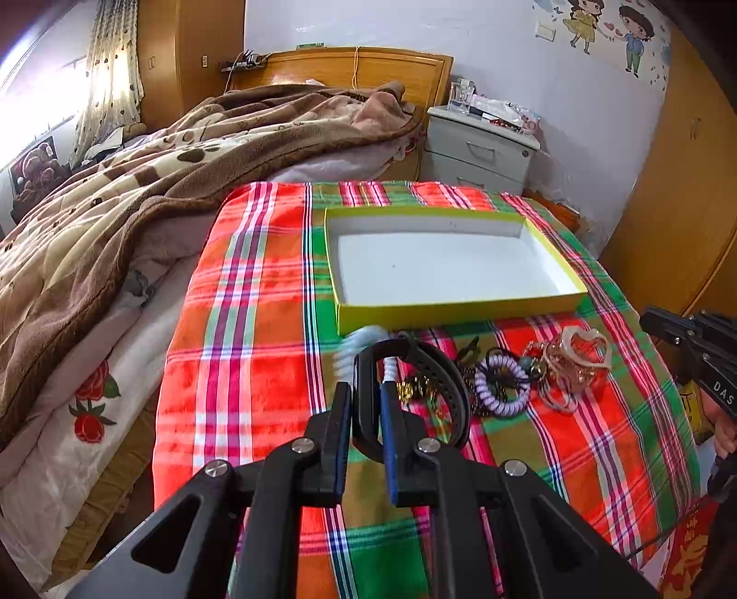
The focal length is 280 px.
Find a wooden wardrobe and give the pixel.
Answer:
(681, 208)

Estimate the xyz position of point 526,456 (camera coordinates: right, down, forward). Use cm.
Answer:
(11.9, 10.2, 16.4)

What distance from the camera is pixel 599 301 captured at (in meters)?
0.29

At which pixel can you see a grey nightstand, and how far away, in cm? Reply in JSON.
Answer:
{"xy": [479, 148], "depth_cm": 78.1}

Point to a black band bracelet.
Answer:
(414, 392)

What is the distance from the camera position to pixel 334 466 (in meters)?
0.07

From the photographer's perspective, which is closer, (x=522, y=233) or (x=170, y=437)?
(x=170, y=437)

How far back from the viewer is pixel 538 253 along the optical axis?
32.2 cm

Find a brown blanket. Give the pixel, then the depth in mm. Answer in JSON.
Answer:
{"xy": [137, 184], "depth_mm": 508}

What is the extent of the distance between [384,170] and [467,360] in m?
0.73

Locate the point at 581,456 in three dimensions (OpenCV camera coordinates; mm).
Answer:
(174, 113, 157)

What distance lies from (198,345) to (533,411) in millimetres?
275

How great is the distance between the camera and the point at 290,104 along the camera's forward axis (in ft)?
2.82

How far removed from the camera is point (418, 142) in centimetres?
89.6

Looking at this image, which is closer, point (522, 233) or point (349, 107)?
point (522, 233)

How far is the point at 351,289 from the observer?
25.6 centimetres

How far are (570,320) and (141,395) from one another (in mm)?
570

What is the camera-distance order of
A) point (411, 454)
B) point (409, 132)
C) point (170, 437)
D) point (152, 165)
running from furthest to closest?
point (409, 132), point (152, 165), point (170, 437), point (411, 454)

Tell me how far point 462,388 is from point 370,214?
24.0 centimetres

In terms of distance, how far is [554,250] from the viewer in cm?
29.3

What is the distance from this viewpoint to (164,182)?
0.43 metres

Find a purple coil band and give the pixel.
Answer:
(500, 385)

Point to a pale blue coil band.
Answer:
(356, 346)
